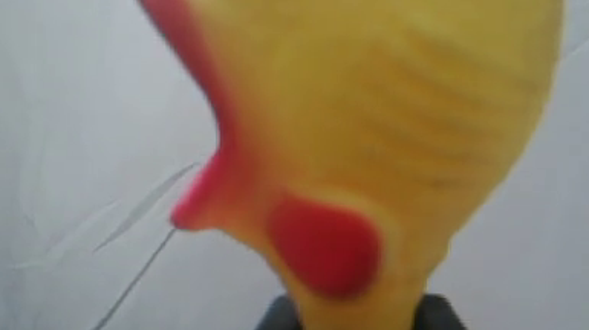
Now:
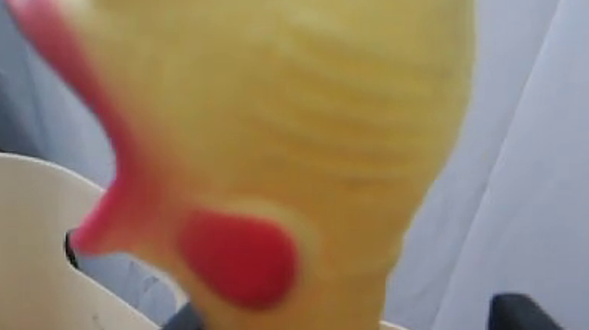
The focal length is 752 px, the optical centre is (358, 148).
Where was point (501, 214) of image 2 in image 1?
out of view
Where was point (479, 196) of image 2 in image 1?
out of view
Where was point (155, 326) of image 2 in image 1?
out of view
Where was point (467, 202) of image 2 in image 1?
out of view
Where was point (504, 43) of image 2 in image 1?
hidden
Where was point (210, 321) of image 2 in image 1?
on the gripper
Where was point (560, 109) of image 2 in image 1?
hidden
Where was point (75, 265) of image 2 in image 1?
out of view
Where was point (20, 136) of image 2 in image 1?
out of view
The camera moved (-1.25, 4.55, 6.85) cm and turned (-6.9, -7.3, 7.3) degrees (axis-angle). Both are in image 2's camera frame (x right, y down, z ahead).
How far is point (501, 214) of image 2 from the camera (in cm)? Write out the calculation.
Match in image 1: out of view, so can't triangulate
Depth by eye ≈ 45.3 cm
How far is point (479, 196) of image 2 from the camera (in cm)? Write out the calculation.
Match in image 1: out of view, so can't triangulate
Depth by eye ≈ 45.7 cm
